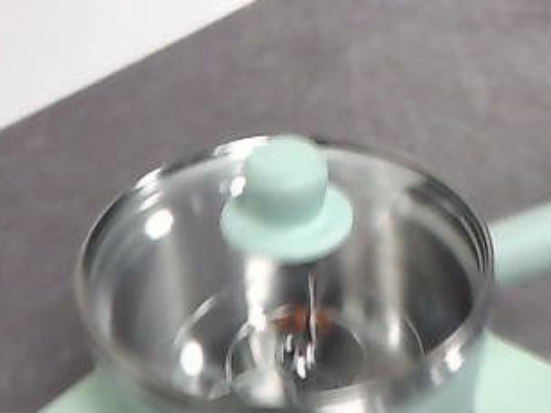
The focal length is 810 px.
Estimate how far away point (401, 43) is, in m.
0.773
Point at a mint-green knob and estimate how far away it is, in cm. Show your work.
Position in the image: (288, 218)
Opposite edges: (269, 256), (320, 147)
Apparent span = sqrt((320 - 269)^2 + (256 - 147)^2) = 120 px
Real span ≈ 4.5 cm
Depth = focal length * real span / apparent span = 810 * 4.5 / 120 = 30.4 cm
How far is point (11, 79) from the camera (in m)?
0.659
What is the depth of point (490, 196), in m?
0.586
